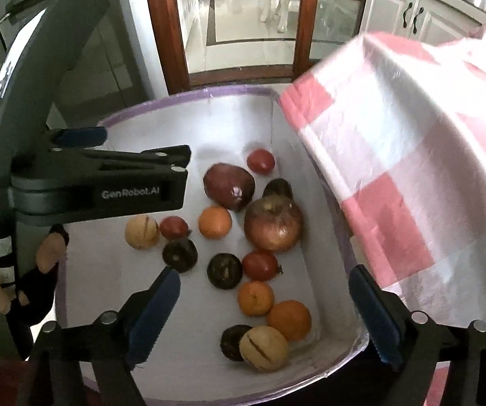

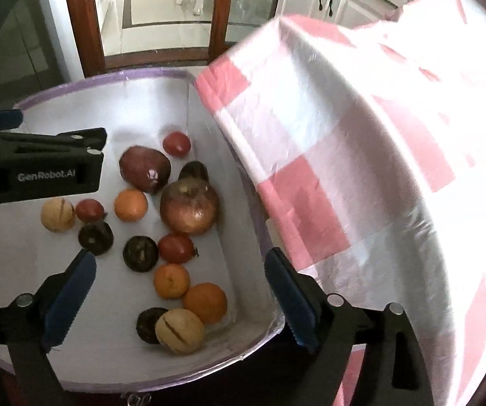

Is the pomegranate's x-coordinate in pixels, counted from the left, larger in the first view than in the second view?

yes

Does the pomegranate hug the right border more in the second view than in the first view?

no

